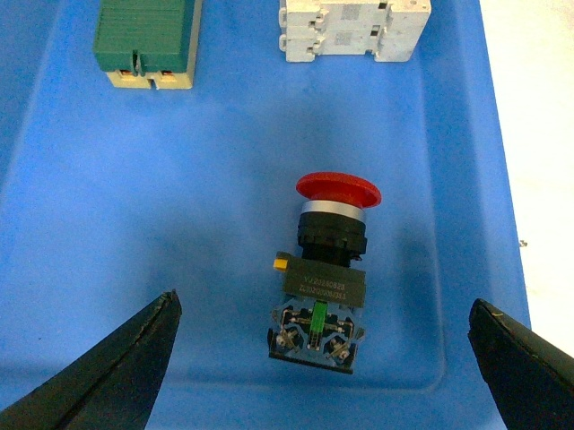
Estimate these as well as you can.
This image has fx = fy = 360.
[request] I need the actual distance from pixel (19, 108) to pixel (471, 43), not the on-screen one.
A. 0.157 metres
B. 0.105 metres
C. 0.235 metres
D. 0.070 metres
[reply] C
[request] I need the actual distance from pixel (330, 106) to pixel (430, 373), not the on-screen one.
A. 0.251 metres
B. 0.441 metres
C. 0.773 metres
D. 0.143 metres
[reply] D
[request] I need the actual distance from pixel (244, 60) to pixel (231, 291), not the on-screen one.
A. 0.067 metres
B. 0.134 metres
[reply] B
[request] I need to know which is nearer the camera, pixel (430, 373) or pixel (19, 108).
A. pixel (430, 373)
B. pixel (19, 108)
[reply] A
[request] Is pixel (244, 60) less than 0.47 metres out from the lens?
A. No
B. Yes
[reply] B
